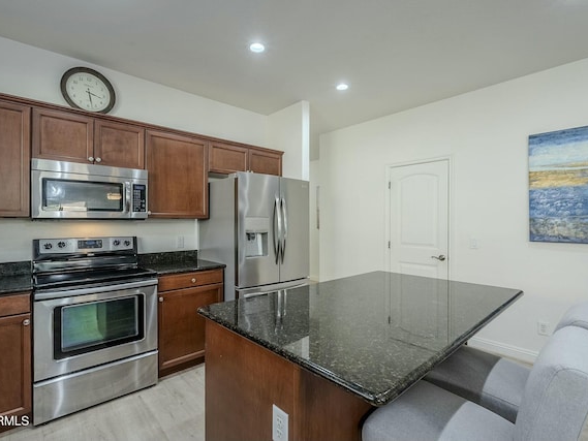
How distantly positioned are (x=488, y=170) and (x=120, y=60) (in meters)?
3.65

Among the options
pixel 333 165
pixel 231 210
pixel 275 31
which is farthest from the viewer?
pixel 333 165

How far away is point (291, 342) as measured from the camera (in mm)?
1064

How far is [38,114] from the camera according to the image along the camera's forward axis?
2155 mm

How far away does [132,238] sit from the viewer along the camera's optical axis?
273 cm

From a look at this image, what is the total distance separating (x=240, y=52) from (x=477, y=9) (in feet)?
5.57

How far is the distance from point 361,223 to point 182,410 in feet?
9.93

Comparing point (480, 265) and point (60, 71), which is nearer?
point (60, 71)

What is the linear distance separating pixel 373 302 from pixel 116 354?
1.90 metres

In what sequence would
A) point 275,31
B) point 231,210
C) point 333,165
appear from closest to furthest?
point 275,31, point 231,210, point 333,165

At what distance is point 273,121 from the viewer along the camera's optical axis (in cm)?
396

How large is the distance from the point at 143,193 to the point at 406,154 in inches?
118

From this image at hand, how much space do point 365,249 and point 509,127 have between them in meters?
2.08

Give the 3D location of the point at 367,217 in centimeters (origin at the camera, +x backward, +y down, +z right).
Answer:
(-420, -4, 99)

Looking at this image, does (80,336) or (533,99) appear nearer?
(80,336)

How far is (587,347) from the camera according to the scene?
3.11ft

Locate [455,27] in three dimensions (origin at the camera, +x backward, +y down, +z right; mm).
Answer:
(-2193, -1362, 1133)

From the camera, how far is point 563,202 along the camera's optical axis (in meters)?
2.72

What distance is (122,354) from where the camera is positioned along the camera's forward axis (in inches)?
88.4

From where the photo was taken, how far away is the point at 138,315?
2.33m

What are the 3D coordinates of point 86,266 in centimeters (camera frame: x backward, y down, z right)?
(-242, 38, -168)

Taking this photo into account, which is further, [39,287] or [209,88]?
[209,88]

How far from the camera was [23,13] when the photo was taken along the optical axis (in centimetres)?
201
